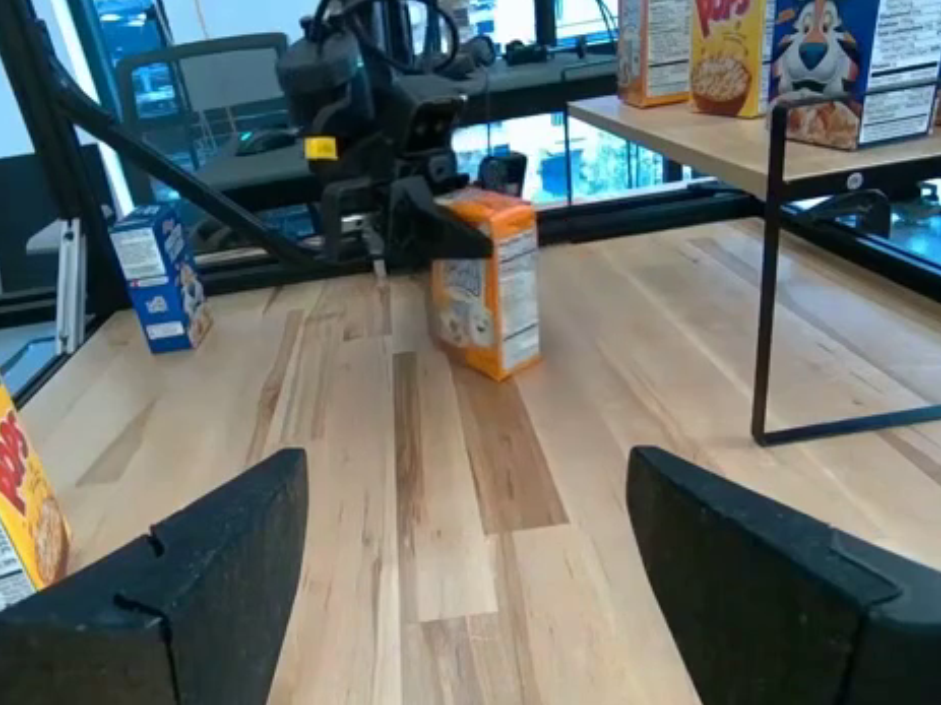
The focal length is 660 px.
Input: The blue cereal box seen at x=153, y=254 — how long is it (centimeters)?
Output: about 12.9 cm
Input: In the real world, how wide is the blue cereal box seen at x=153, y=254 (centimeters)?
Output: about 6.8 cm
